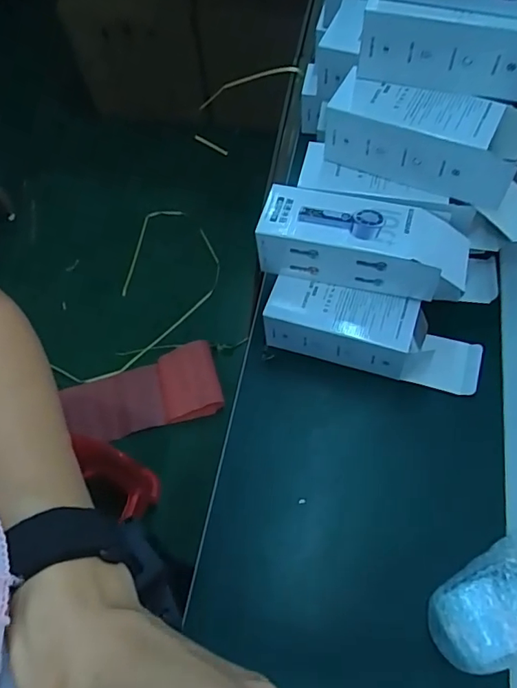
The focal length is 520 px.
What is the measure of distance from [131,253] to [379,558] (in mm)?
1341

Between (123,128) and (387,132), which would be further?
(123,128)

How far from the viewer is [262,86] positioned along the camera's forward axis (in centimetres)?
155.5

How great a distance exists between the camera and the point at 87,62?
6.362 ft

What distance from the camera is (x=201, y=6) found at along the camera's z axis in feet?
5.07

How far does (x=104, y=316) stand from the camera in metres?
1.48

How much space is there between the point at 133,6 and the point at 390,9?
1440 mm

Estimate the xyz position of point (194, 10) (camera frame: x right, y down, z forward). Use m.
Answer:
(-0.193, -1.002, 1.568)

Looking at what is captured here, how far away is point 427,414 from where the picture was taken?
595 mm

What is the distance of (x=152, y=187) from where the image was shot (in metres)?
1.89

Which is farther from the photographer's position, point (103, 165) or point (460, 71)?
point (103, 165)

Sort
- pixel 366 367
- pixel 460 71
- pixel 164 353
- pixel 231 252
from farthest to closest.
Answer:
pixel 231 252
pixel 164 353
pixel 366 367
pixel 460 71

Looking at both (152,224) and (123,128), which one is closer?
(152,224)

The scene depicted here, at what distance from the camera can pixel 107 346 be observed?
1.43 m

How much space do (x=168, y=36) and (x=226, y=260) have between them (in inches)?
30.04

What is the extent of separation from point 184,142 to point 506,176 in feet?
5.57

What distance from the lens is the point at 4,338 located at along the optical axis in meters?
0.29

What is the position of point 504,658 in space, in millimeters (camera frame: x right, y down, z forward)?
(199, 254, 421)

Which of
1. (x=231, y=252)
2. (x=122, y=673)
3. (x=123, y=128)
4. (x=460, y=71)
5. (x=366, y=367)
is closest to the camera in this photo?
(x=122, y=673)

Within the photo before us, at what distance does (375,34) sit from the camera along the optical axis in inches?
19.83

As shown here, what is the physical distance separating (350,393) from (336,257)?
0.562 feet

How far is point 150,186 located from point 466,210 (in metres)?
1.56

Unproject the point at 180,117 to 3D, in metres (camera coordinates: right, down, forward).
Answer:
(-0.289, -0.839, 1.935)
